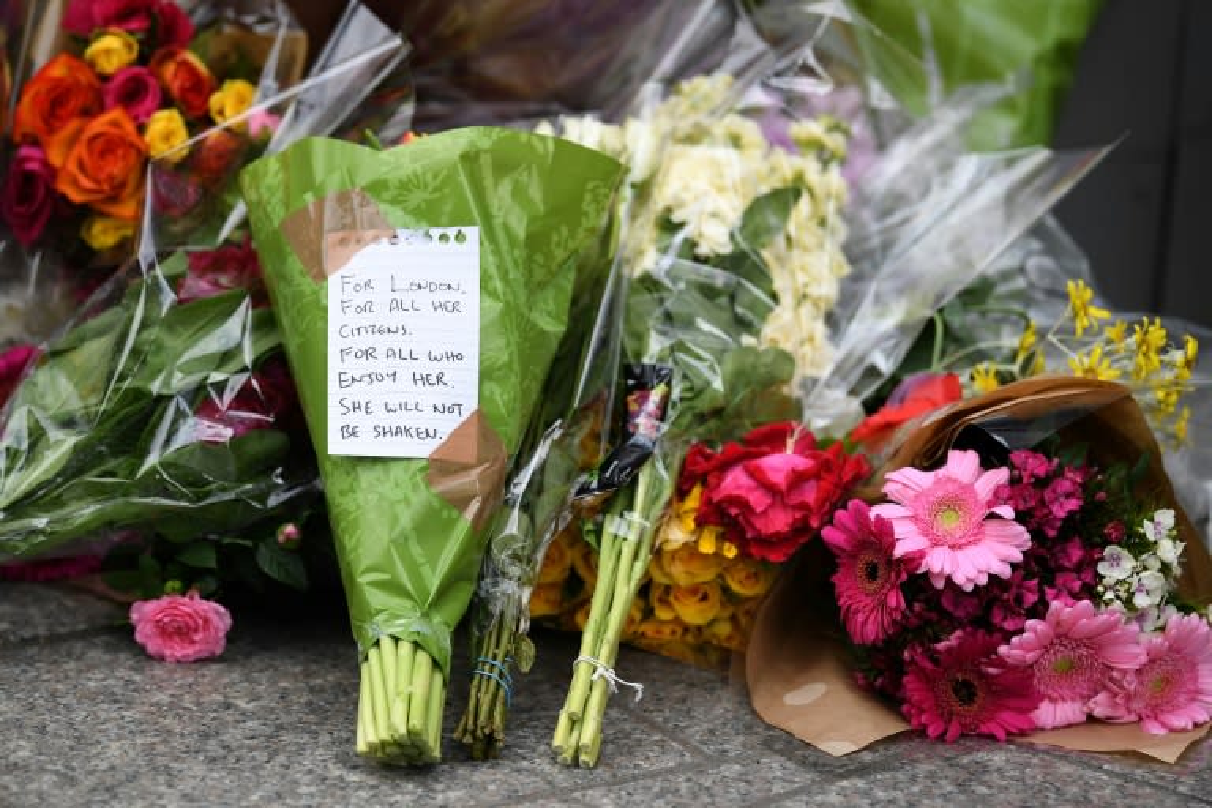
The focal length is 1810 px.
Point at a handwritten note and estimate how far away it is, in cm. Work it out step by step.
Position in the image: (404, 343)
Endpoints: (377, 456), (430, 229)
Apparent size = sqrt((430 - 377)**2 + (456 - 229)**2) = 233 px
Actual size ~ 14.7 cm
Depth = focal length * actual size / apparent size = 1810 * 14.7 / 233 = 114.2 cm
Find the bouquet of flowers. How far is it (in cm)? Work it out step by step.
Position in the image: (497, 370)
Endpoints: (389, 758), (445, 133)
Apparent size = sqrt((445 - 389)**2 + (758 - 133)**2) = 628 px
Actual size ~ 39.8 cm
Depth = focal length * actual size / apparent size = 1810 * 39.8 / 628 = 114.7 cm
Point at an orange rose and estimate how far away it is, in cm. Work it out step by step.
Position in the image: (101, 163)
Endpoints: (78, 119), (128, 218)
Apparent size = sqrt((128 - 78)**2 + (218 - 119)**2) = 111 px
Actual size ~ 8.5 cm
Depth = focal length * actual size / apparent size = 1810 * 8.5 / 111 = 138.6 cm
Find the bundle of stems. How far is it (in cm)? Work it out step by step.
Position in the image: (611, 608)
Endpoints: (570, 763), (658, 450)
Apparent size = sqrt((658 - 570)**2 + (763 - 450)**2) = 325 px
Actual size ~ 21.0 cm
Depth = focal length * actual size / apparent size = 1810 * 21.0 / 325 = 117.0 cm
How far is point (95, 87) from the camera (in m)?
1.403
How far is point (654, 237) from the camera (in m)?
1.377
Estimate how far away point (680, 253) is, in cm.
136.8
